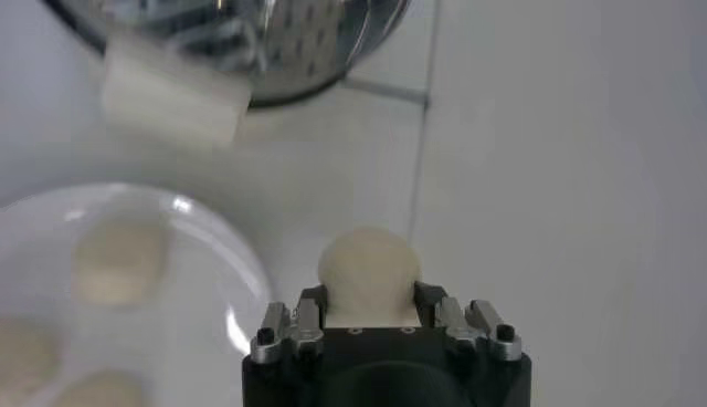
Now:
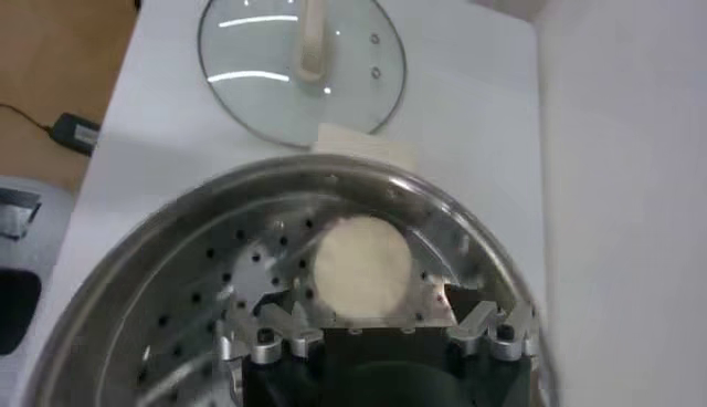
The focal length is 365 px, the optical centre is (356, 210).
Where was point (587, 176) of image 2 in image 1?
out of view
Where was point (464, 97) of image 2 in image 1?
out of view
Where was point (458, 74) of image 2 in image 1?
out of view
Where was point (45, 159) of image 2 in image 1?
out of view
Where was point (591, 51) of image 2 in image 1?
out of view
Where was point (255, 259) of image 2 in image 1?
out of view
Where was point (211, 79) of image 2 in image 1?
out of view
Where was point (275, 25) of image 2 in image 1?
out of view
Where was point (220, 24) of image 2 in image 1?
out of view
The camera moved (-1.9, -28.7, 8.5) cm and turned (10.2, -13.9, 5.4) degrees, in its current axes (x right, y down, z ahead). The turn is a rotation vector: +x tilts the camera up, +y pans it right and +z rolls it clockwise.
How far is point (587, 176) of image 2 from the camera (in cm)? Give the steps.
In image 1: out of view, so can't triangulate
Depth ~ 48.7 cm
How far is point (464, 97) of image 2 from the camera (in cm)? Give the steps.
In image 1: out of view, so can't triangulate
Depth ~ 55.2 cm
